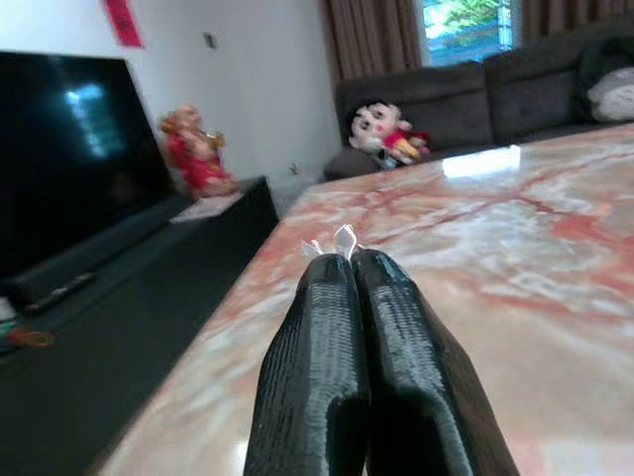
What's the range from the camera to the spot at pixel 214,376? Reply in plain English. Answer: Looks like 13.3 inches.
Is the camera more than 20 inches away from the spot at pixel 353,203? Reply YES or NO. Answer: YES.
Need the farther of the spot at pixel 404,339 and the spot at pixel 575,223 from the camera. Reply in plain English. Answer: Probably the spot at pixel 575,223.
Please tell me whether the spot at pixel 212,364 or the spot at pixel 286,242 is farther from the camera. Reply in plain English. Answer: The spot at pixel 286,242 is the farther one.
I need to know if the spot at pixel 495,253 is closer than 8 inches to the camera. Reply YES or NO. Answer: NO.
